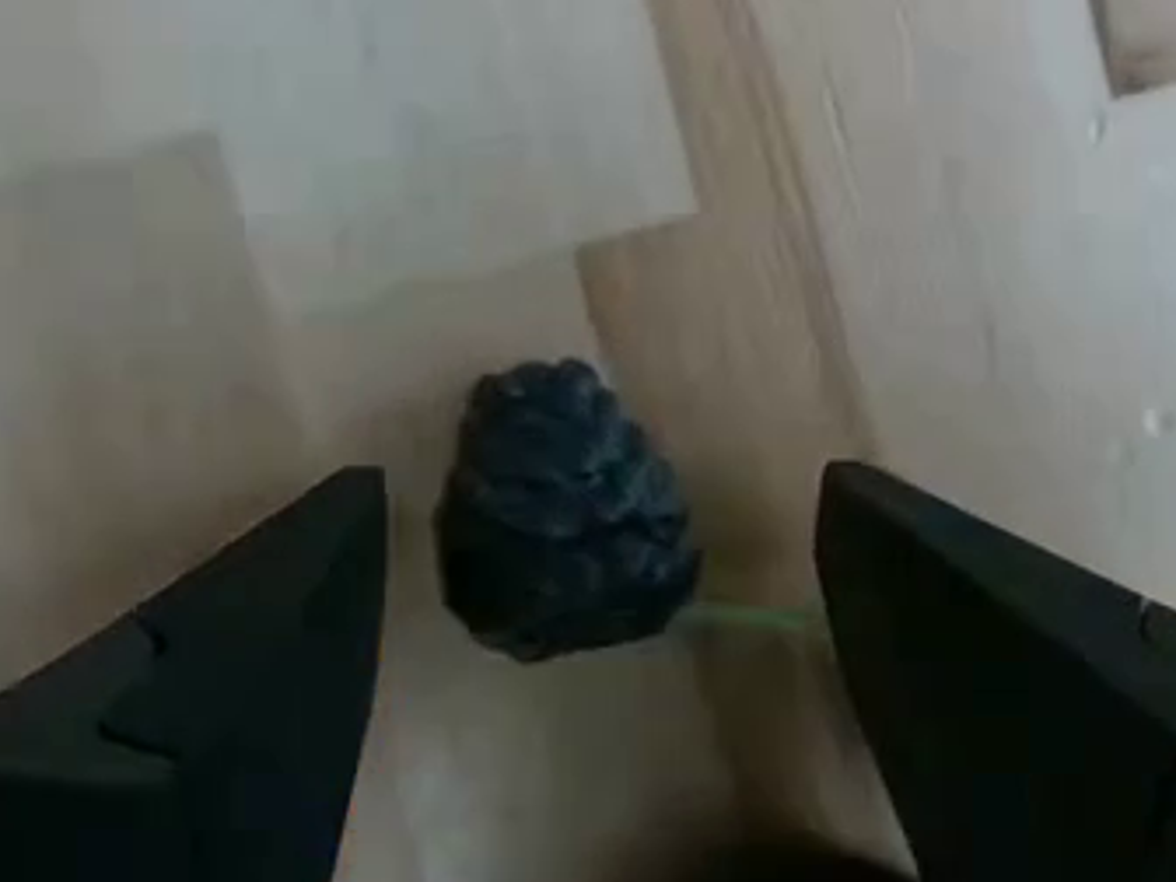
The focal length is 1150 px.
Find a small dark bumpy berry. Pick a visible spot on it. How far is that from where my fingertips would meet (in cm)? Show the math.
Where the fingertips would meet: at (628, 529), depth ≈ 10.9 cm
Small dark bumpy berry: at (568, 516), depth ≈ 10.0 cm
Ahead = object depth - fingertip depth = 10.0 - 10.9 = -0.9 cm
Right of the fingertips ≈ -0.6 cm
Down from the fingertips ≈ -0.3 cm
Distance = sqrt(ahead^2 + right^2 + down^2) = sqrt((-0.9)^2 + (-0.6)^2 + (-0.3)^2) = 1.1 cm
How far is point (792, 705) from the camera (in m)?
0.115
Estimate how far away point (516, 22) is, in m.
0.111
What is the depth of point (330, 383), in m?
0.111
